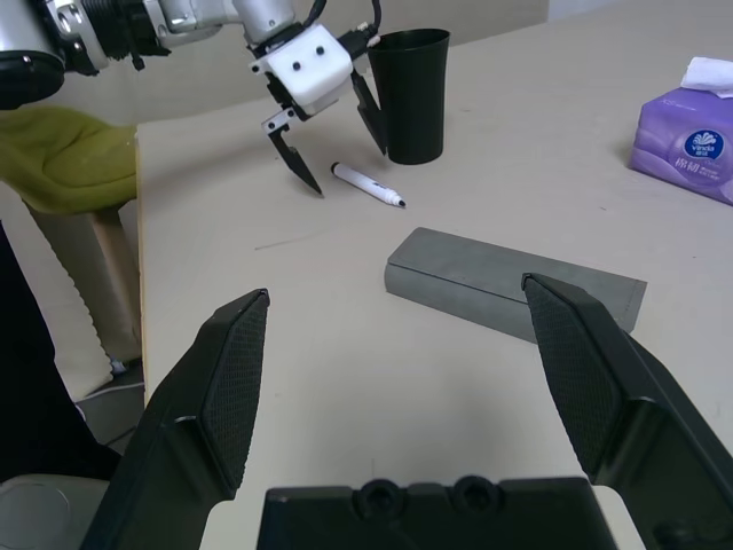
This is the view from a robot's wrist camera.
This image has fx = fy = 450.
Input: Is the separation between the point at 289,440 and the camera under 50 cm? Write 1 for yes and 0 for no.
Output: 1
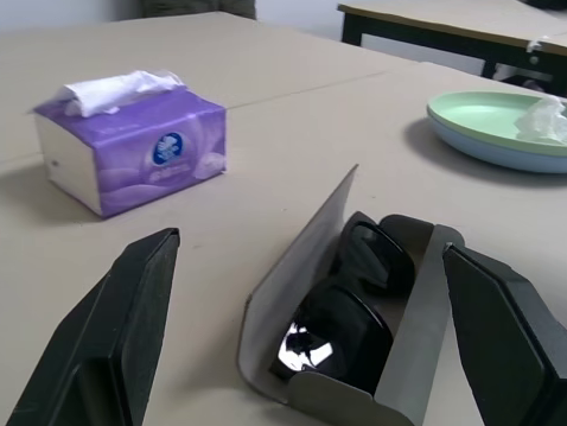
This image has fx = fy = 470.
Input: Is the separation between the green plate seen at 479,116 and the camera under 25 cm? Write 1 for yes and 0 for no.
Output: 0
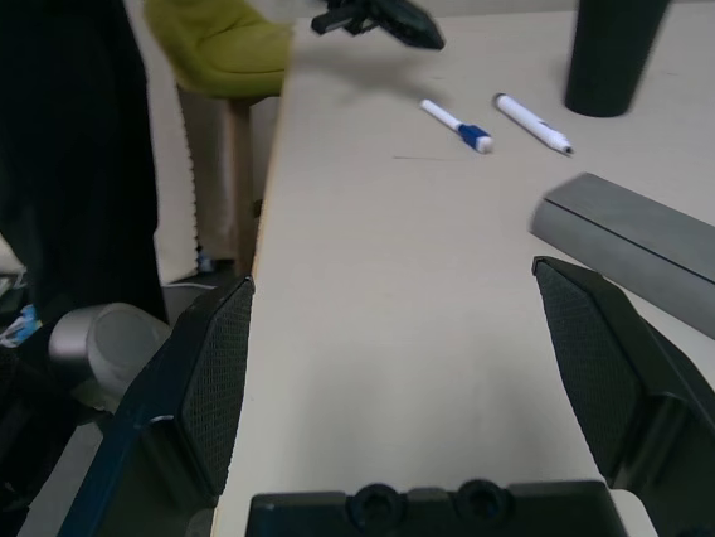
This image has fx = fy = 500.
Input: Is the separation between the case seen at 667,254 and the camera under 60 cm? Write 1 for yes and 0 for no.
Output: 1
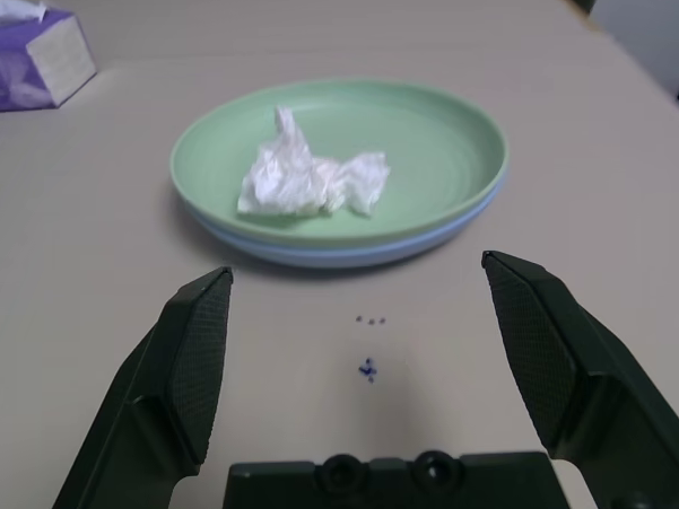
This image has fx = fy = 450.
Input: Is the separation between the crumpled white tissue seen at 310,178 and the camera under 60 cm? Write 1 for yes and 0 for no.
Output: 1
